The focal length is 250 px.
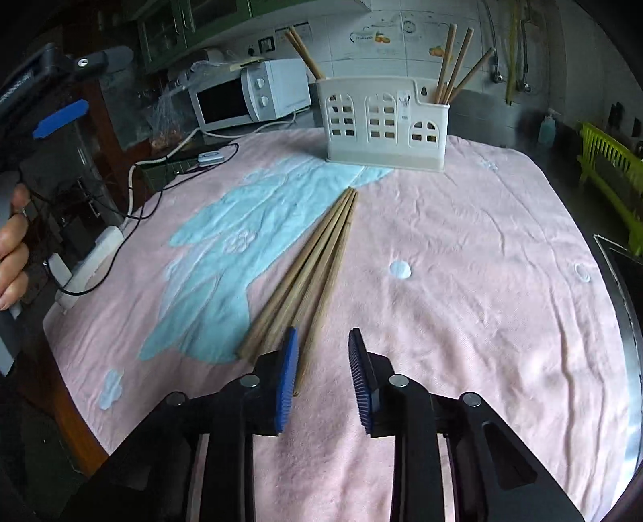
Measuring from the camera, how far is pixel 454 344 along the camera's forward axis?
15.0 cm

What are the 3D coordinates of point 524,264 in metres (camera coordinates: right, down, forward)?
(0.201, -0.008, 0.184)

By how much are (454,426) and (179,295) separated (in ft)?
0.811

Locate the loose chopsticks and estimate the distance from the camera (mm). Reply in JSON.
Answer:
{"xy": [309, 265], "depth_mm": 218}

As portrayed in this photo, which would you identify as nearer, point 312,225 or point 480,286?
point 480,286

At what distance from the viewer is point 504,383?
0.397 feet

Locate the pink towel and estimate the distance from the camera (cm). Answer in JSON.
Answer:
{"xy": [463, 241], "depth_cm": 21.6}

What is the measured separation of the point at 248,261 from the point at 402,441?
21.7 cm

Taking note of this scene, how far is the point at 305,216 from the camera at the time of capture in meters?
0.278

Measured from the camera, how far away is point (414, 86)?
0.242m

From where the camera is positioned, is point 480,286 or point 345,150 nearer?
point 480,286

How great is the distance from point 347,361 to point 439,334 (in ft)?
0.224

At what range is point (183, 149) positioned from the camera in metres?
0.820

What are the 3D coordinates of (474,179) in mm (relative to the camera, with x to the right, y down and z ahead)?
(232, -142, 304)

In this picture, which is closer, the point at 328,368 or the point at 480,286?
the point at 328,368

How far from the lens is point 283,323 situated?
18.3 centimetres

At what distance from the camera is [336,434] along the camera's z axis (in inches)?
4.87

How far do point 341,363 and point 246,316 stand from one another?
8.7cm

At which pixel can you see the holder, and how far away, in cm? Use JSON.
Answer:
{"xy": [386, 124], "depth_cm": 29.9}

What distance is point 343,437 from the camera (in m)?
0.121
